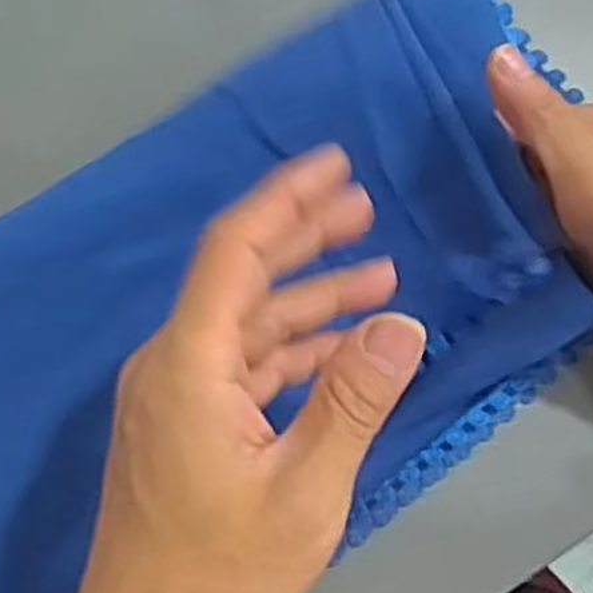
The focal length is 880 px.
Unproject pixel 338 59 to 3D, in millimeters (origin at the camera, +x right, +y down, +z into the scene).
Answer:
(17, -97, 355)

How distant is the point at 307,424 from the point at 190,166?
5.81 inches

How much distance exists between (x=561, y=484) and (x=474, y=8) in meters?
0.223

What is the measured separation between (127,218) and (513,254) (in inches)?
6.15

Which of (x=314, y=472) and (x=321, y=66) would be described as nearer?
(x=314, y=472)

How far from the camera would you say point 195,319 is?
0.819ft

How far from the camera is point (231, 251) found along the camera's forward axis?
256mm

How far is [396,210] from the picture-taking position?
0.368 metres

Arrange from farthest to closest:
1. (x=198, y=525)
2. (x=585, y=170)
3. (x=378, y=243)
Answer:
(x=378, y=243) > (x=585, y=170) > (x=198, y=525)

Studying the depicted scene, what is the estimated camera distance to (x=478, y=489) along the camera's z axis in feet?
1.288

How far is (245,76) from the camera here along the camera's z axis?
357mm

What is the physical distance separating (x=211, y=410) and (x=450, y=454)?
0.173 meters

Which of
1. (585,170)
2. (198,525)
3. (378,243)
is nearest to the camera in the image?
(198,525)

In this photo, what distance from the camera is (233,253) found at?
0.256 metres

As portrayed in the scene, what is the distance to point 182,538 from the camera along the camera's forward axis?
24.1 centimetres

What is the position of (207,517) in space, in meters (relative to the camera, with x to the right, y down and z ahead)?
(-0.024, 0.059, 0.242)

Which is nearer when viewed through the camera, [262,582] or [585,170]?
[262,582]

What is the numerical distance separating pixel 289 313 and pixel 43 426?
0.121 metres

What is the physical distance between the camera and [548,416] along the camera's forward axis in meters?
0.402

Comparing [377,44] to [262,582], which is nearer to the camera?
[262,582]

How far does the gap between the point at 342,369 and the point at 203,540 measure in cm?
6.1

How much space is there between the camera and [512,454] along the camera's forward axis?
15.63 inches

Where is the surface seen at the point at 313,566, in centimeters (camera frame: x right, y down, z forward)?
(0.4, 7.3, 25.0)
